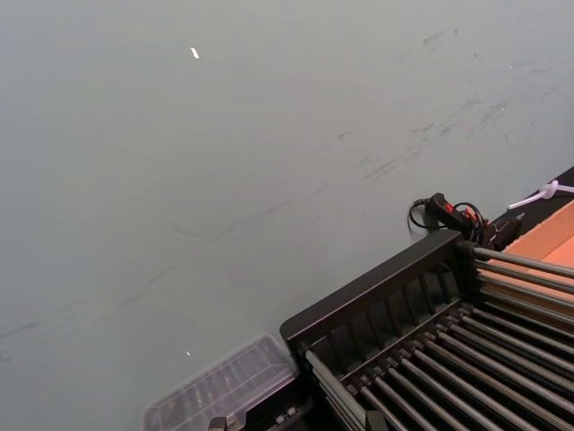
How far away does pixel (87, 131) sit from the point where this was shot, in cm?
About 32.9 cm from the camera.
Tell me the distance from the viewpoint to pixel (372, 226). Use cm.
Looks like 46.4 cm.
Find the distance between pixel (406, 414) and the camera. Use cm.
Roughly 31.2 cm.
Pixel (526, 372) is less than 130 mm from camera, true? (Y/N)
N
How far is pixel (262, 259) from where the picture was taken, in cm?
Pixel (262, 259) sits about 41.4 cm away.
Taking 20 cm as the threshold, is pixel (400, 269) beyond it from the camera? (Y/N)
Y
